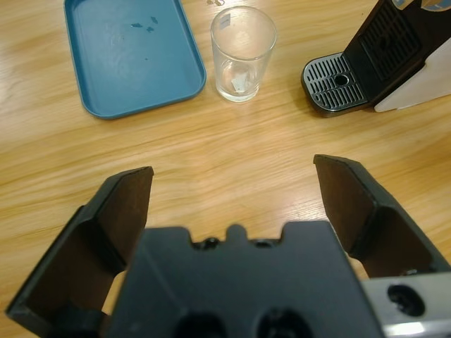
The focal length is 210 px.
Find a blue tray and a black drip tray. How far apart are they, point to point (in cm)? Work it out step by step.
Blue tray: pixel (138, 63), depth ≈ 30.0 cm
Black drip tray: pixel (331, 84), depth ≈ 28.7 cm
Offset across the image ≈ 27.4 cm
Depth offset = 30.0 - 28.7 = 1.3 cm
Distance = √(offset across the image² + depth offset²) = √(27.4² + 1.3²) = 27.4 cm
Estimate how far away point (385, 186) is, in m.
0.289
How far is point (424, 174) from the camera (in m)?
0.297
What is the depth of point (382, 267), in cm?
7.5
